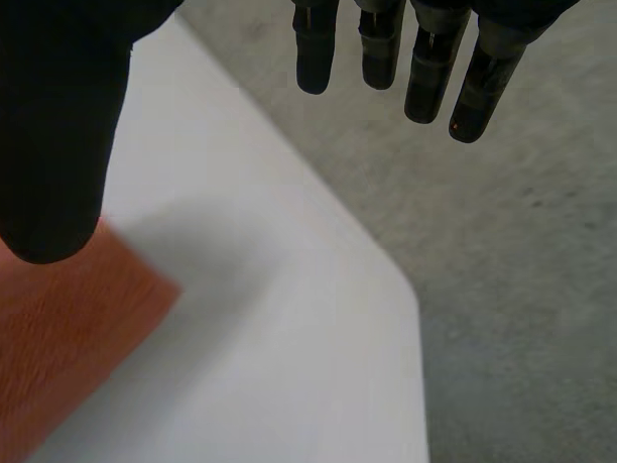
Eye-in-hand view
(1) Camera-to-pixel x=540, y=160 range in inches? Round it.
Solution: 21
(2) What's the distance to pixel x=600, y=199 from the camera position in inches? Round it.
Solution: 21
(3) How far is pixel x=540, y=160 from pixel x=600, y=199 in inches? Round it.
Solution: 4
(4) Can you estimate how far pixel x=572, y=158 is from pixel x=507, y=125 in inches? Round it.
Solution: 4
(5) how far is it pixel x=402, y=94 to pixel x=578, y=163
Report lengths in inches. Round it.
Solution: 10
(6) How far off is pixel x=572, y=158 from whoever took this picture in inches? Round it.
Solution: 21
(7) Give me the depth of pixel x=578, y=163. Report lengths in inches. Round it.
Solution: 21
